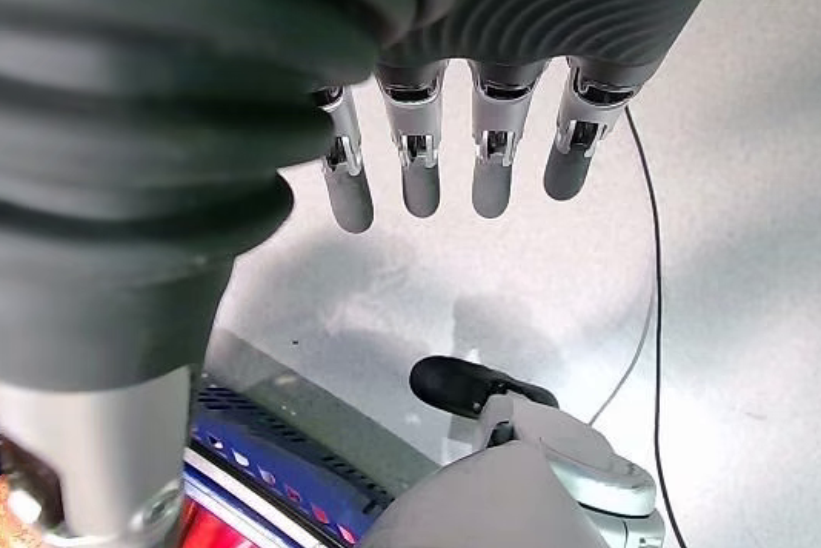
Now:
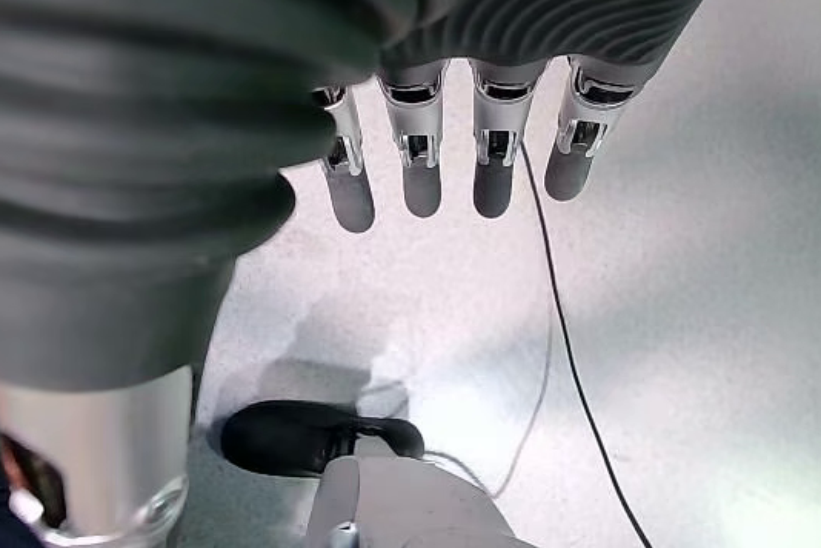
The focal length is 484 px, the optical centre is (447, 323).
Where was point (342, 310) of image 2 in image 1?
[488, 297]
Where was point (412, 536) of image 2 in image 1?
[543, 443]
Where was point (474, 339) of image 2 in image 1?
[603, 314]
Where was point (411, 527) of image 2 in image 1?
[542, 439]
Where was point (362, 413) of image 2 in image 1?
[510, 380]
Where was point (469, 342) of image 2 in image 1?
[599, 317]
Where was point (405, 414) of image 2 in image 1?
[546, 380]
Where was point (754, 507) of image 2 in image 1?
out of view
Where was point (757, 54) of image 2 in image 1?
out of view
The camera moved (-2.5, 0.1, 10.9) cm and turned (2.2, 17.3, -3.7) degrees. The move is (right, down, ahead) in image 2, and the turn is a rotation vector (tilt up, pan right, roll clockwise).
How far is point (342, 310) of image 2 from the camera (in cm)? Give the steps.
Same point in image 1: (488, 297)
Lens distortion: small
Corrected for the turn = (488, 297) rotated by (-2.2, -17.3, 3.7) degrees = (341, 313)
Disparity in y = 313 − 310 = 3 px, too small to triangulate
Estimated depth ≈ 53.8 cm
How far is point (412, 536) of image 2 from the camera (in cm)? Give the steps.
Same point in image 1: (543, 443)
Lens distortion: small
Corrected for the turn = (543, 443) rotated by (-2.2, -17.3, 3.7) degrees = (387, 463)
Disparity in y = 463 − 536 = -73 px
Pixels from centre = 463 − 323 = 140 px
Depth = (focal length × move down − pixels from centre × move ahead) / disparity = (484 × 0.1 − 140 × 10.9) / (-73) = (48.4 − 1526) / (-73) = -1477.6 / (-73) = 20.2 cm
